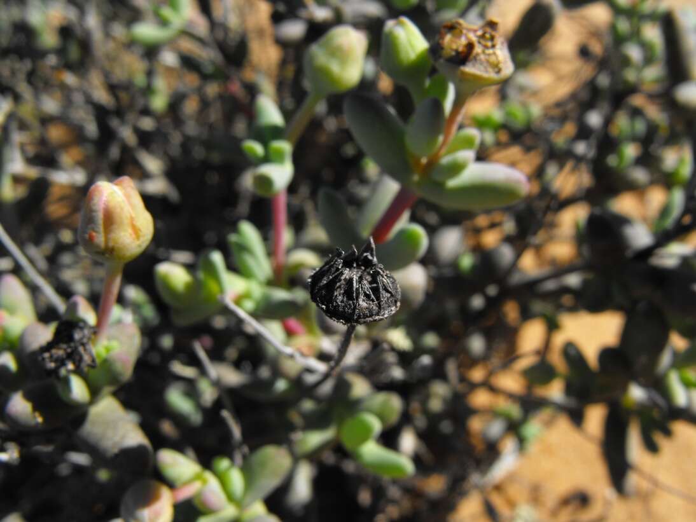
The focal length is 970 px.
Tell me which of point (177, 21) and the dried seed capsule on stem @ (354, 293) sits nearer to the lens.
1) point (177, 21) 2) the dried seed capsule on stem @ (354, 293)
=> 2
is the green fleshy leaf @ (475, 188) behind point (189, 390) depth-wise
1) No 2) Yes
=> 1
So how far away from us is the branch @ (271, 339) in this picture?
1) 0.099 m 2) 0.243 m 3) 0.155 m
=> 1
I want to know how far the red stem @ (429, 163) is from the green fleshy leaf @ (475, 188).
=> 0.006 m
Report the depth value at the plant stem @ (282, 196).
1) 0.117 m 2) 0.075 m 3) 0.181 m 4) 0.048 m
=> 1
